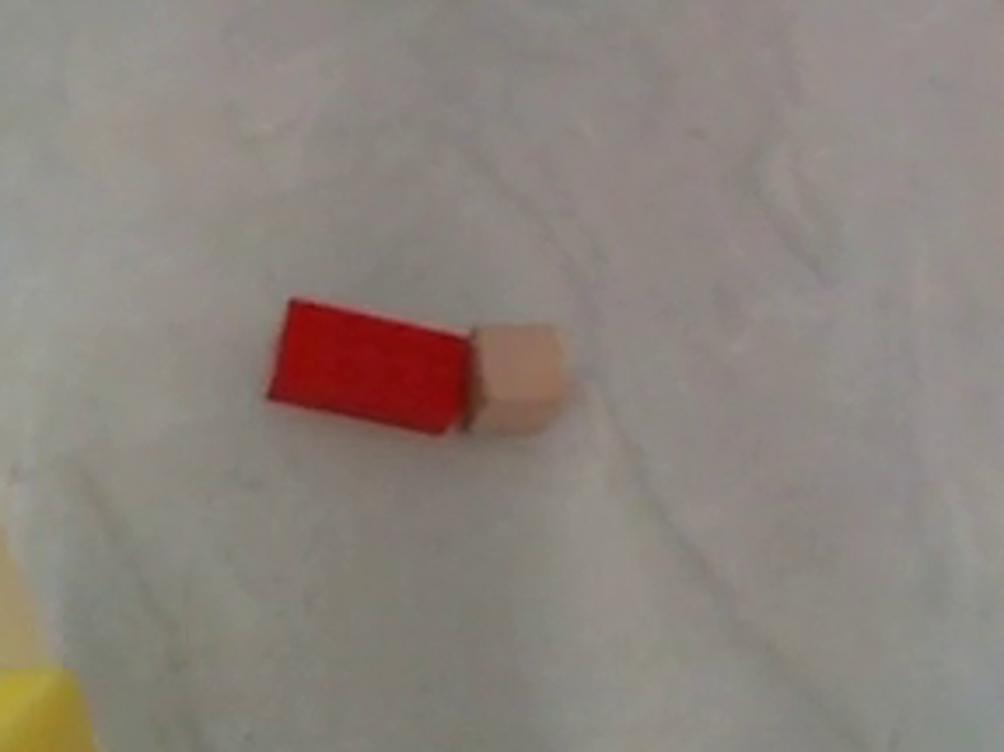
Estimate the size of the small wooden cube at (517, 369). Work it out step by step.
True size ≈ 3.6 cm
Edge pixels: (517, 327), (517, 431)
Apparent size = 431 − 327 = 104 px
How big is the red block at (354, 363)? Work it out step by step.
True size ≈ 6.4 cm
Edge pixels: (277, 347), (462, 387)
Apparent size = √((462 − 277)² + (387 − 347)²) = 189 px
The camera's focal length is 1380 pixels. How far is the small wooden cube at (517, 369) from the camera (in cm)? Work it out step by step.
Depth = focal length × true size / apparent size = 1380 × 3.6 / 104 = 47.8 cm
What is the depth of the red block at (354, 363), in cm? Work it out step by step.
Depth = focal length × true size / apparent size = 1380 × 6.4 / 189 = 46.7 cm
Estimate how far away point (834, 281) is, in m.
0.587
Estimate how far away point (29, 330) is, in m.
0.453
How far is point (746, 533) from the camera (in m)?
0.504
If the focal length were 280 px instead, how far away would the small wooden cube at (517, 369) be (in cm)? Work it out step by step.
Depth = focal length × true size / apparent size = 280 × 3.6 / 104 = 9.7 cm
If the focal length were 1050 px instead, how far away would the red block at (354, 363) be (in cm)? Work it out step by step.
Depth = focal length × true size / apparent size = 1050 × 6.4 / 189 = 35.6 cm
